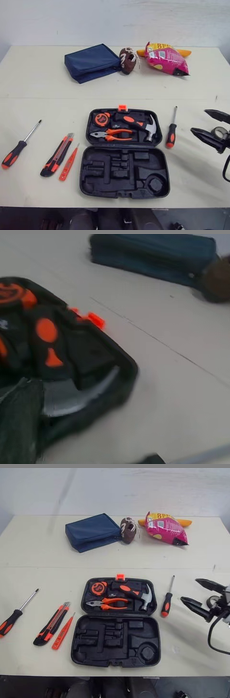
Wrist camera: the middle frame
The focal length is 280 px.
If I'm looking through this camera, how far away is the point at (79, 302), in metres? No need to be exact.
0.40 metres

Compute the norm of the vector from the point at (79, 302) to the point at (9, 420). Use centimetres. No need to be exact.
34 centimetres

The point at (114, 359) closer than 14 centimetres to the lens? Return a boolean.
false

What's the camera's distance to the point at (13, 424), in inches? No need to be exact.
3 inches

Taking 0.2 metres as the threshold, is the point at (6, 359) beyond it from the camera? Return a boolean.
true

